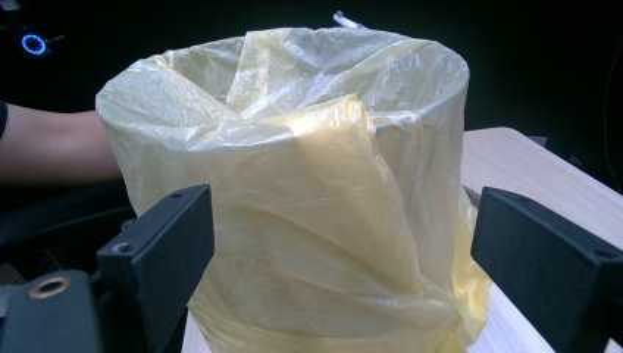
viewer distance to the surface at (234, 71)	10.2 inches
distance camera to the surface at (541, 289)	2.9 inches
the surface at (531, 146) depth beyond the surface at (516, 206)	19.8 inches
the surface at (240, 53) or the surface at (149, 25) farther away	the surface at (149, 25)
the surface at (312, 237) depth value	5.6 inches
